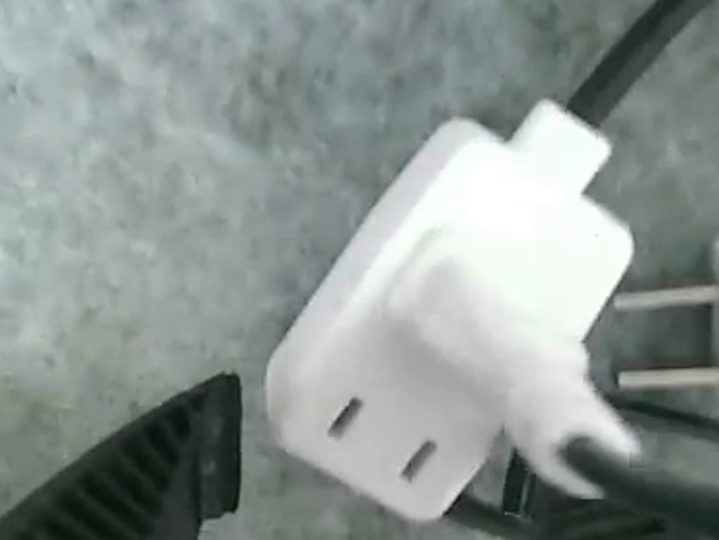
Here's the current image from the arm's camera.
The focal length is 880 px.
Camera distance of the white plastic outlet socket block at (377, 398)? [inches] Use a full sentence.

The z-distance from the camera to the white plastic outlet socket block at (377, 398) is 5 inches.

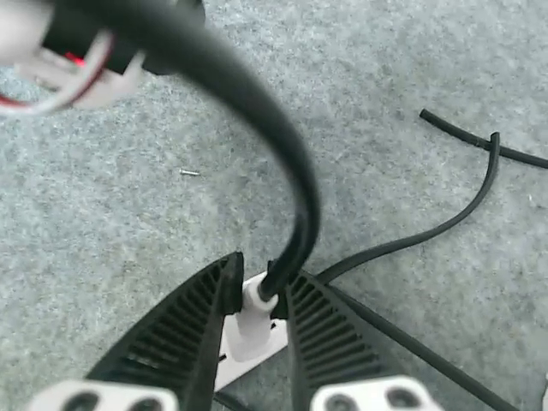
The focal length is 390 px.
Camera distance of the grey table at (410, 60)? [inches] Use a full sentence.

The z-distance from the camera to the grey table at (410, 60) is 9 inches.

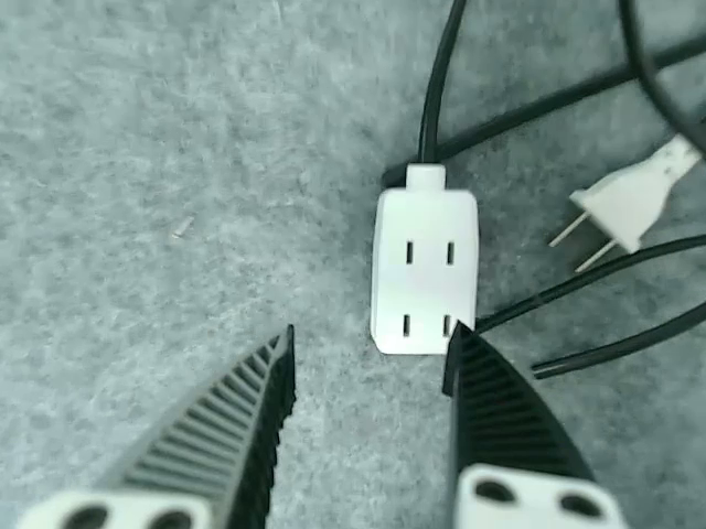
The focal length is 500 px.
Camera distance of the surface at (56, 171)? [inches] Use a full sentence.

The z-distance from the camera to the surface at (56, 171) is 6 inches.

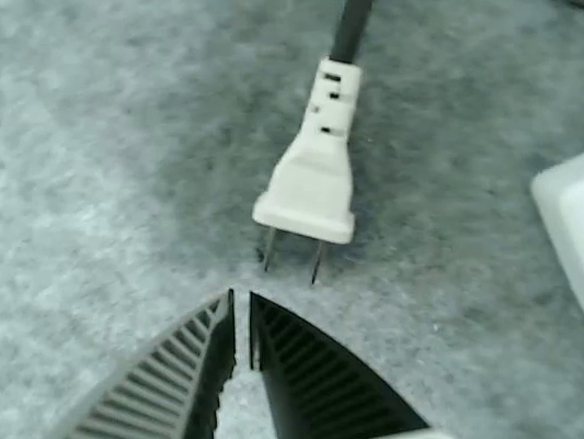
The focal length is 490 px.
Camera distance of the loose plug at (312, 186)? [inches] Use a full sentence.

The z-distance from the camera to the loose plug at (312, 186) is 4 inches.

